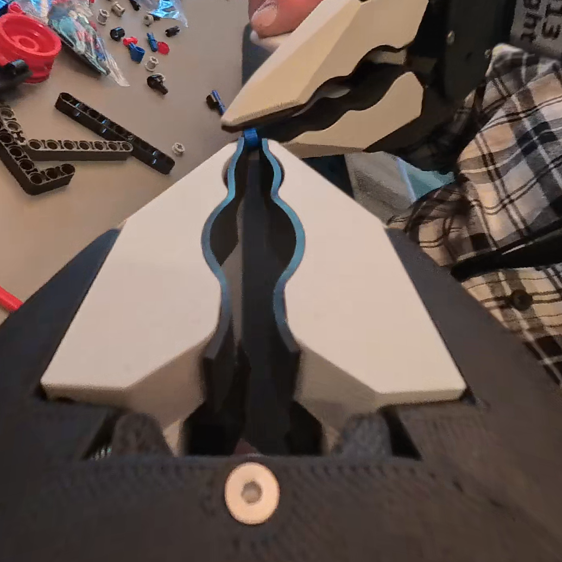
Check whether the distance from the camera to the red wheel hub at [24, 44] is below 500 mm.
yes
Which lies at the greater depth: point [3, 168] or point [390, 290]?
point [3, 168]
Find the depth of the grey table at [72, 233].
191 mm
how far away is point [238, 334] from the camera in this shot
229 mm
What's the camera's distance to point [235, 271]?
248 mm
